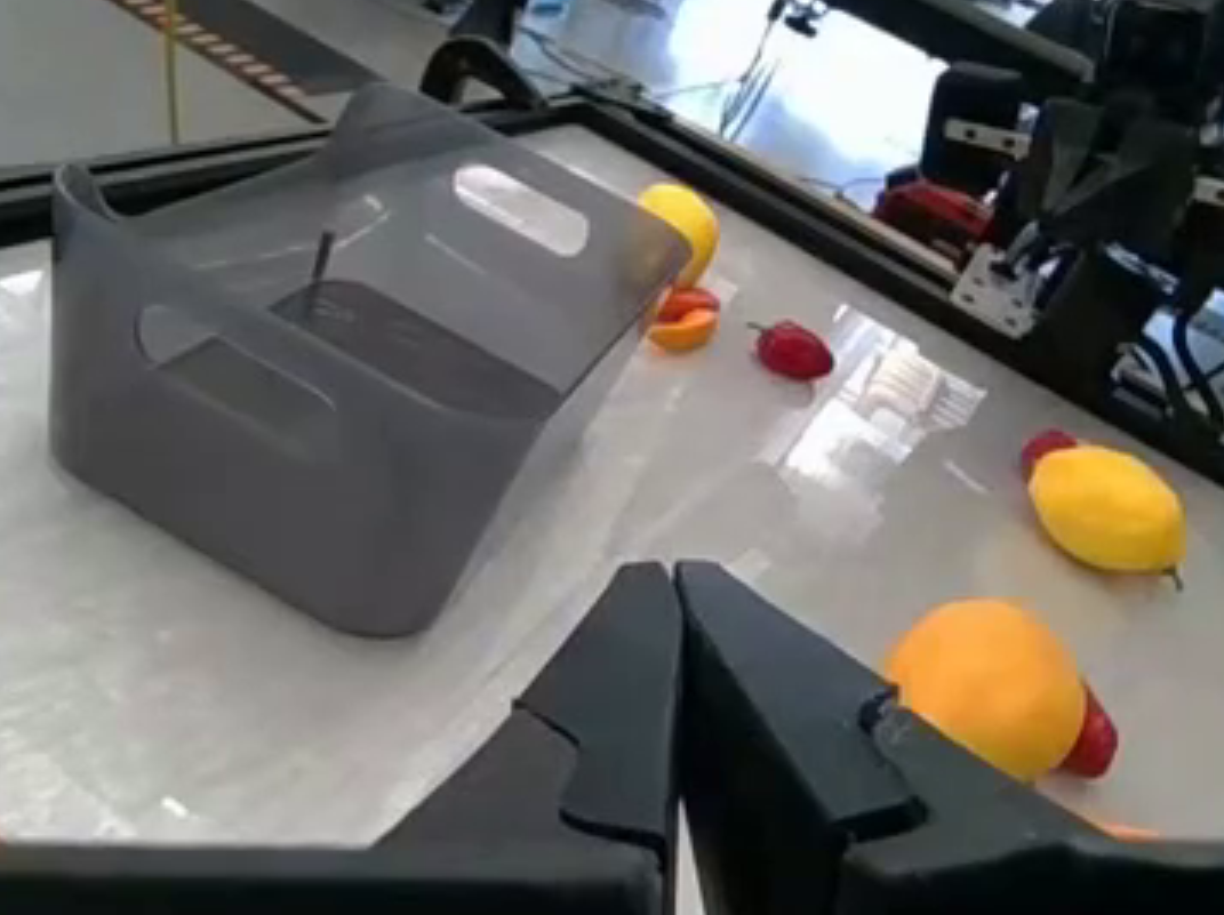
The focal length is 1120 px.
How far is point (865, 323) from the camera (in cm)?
66.1
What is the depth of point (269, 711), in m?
0.27
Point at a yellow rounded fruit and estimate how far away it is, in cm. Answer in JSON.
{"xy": [978, 666], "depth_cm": 30.5}
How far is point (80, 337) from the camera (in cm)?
27.8
